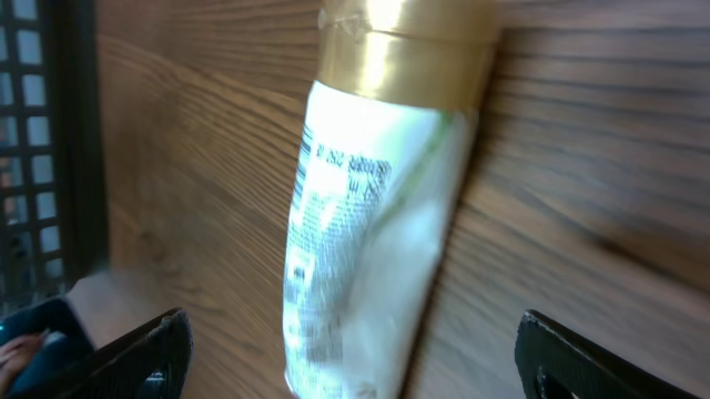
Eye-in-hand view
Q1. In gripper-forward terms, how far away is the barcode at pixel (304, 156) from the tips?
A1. 3.6 cm

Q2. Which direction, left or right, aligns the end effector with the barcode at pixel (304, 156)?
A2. left

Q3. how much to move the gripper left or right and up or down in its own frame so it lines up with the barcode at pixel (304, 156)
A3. left: 1.5 cm; up: 3.6 cm

